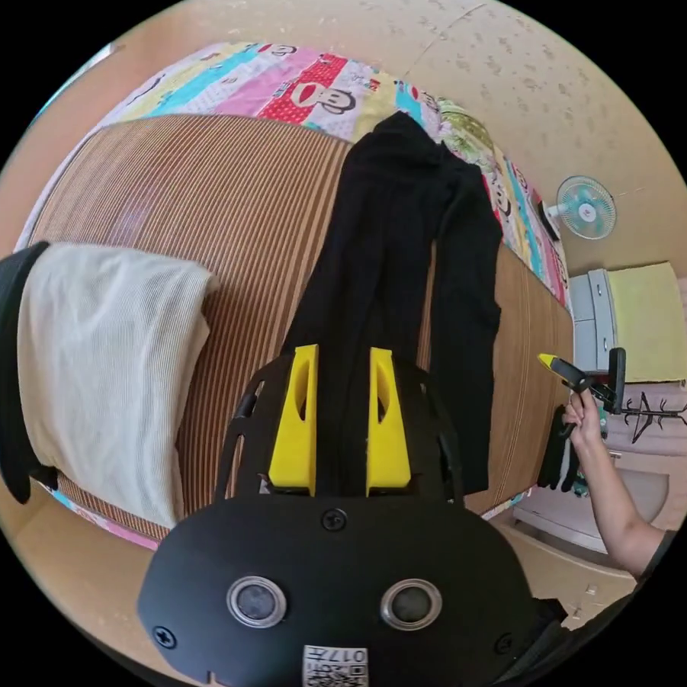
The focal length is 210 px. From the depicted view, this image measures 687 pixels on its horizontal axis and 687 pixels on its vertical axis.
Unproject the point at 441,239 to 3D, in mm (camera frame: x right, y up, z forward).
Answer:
(173, 188, 335)

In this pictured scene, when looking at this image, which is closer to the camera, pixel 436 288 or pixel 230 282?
pixel 230 282

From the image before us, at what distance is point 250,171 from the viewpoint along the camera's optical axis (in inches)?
9.13

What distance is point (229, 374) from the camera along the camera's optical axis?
0.218 metres

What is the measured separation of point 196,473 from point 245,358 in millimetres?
158

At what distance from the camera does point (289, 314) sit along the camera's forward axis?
0.241m

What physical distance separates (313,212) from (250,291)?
0.137m

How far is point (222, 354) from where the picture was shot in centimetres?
21.7

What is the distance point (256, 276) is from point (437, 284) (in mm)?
273

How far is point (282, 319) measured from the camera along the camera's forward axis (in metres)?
0.241

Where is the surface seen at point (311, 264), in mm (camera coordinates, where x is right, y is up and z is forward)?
(-40, 100, 257)

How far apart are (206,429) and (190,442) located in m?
0.028

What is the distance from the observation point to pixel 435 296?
322mm

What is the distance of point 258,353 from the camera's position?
0.231 m

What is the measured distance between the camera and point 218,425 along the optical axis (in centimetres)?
20.8

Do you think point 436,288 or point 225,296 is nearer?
point 225,296
